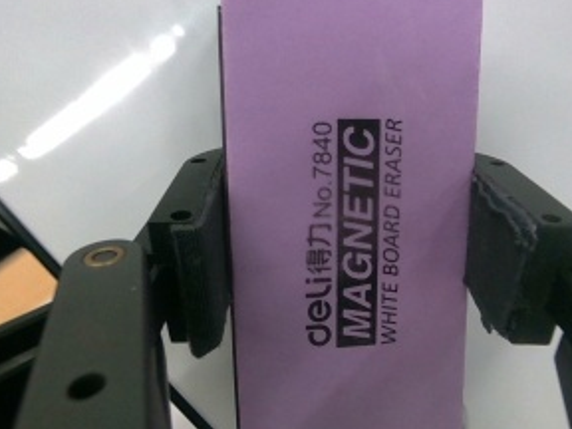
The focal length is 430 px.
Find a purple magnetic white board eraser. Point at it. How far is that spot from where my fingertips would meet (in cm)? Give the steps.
Where the fingertips would meet: pixel (335, 205), depth ~ 10.8 cm
Purple magnetic white board eraser: pixel (352, 60), depth ~ 9.0 cm
Ahead = object depth - fingertip depth = 9.0 - 10.8 = -1.8 cm
Right of the fingertips ~ 0.3 cm
Down from the fingertips ~ -3.0 cm
Straight-line distance = sqrt(ahead**2 + right**2 + down**2) = sqrt((-1.8)**2 + 0.3**2 + (-3.0)**2) = 3.5 cm
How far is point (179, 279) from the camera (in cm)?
7.8
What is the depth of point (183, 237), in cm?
7.5
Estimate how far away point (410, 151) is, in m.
0.094
